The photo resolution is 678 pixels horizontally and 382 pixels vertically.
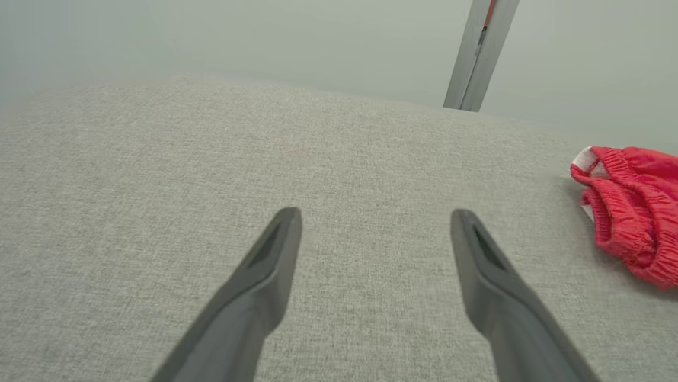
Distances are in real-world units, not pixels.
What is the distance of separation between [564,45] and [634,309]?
0.608 m

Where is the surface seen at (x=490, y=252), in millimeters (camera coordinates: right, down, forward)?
(36, 15, 86)

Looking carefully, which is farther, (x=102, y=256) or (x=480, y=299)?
(x=102, y=256)

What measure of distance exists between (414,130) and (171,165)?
213 mm

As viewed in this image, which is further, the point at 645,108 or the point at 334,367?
the point at 645,108

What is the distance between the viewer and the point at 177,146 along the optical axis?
0.295 meters

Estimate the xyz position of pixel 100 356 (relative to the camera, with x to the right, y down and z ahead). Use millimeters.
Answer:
(-104, 73, 166)

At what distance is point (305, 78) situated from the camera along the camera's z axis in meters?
0.728

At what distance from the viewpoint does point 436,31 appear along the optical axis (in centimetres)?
65.6

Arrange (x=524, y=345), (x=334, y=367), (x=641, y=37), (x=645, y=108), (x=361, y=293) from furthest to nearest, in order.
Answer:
1. (x=645, y=108)
2. (x=641, y=37)
3. (x=361, y=293)
4. (x=334, y=367)
5. (x=524, y=345)

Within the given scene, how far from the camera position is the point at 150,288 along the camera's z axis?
0.634ft

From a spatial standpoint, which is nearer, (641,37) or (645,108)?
(641,37)

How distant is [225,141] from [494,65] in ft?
1.888

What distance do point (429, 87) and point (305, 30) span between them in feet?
0.837

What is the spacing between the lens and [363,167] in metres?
0.291

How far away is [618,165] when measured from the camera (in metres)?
0.268

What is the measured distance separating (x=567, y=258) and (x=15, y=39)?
0.982 meters

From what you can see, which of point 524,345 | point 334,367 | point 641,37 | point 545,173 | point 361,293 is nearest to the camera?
point 524,345

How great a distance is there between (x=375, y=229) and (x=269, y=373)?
107 millimetres

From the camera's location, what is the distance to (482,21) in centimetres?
63.9

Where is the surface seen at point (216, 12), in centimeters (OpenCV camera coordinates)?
(-21.5, -31.7, 67.5)

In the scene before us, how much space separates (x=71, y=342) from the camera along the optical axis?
0.170 meters

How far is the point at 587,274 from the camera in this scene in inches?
8.69
